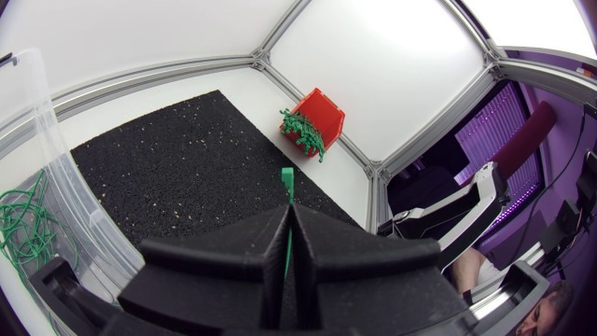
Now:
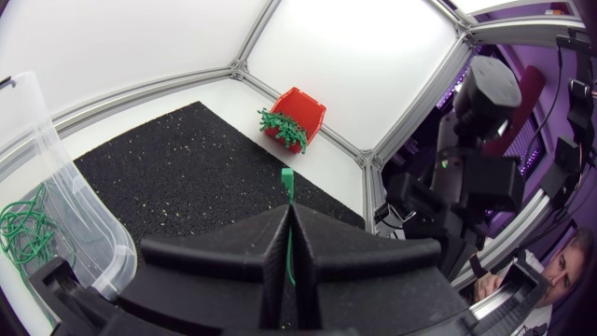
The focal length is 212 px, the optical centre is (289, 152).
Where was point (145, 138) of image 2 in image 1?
[159, 127]
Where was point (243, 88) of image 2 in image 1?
[263, 80]
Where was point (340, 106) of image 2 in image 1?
[358, 114]
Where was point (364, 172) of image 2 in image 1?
[371, 183]
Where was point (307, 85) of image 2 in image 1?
[329, 88]
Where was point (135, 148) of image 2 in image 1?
[148, 138]
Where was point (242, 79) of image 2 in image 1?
[262, 70]
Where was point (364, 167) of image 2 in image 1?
[371, 178]
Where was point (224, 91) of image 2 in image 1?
[244, 81]
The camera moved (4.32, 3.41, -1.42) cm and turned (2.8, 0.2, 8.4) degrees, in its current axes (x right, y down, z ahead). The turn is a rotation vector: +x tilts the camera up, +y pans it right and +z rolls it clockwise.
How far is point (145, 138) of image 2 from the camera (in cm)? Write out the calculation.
In image 1: (159, 127)
Lens distortion: too large to triangulate
Depth by eye ≈ 35.6 cm
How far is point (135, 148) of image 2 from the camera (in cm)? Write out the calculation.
In image 1: (148, 138)
Lens distortion: too large to triangulate
Depth by eye ≈ 32.6 cm
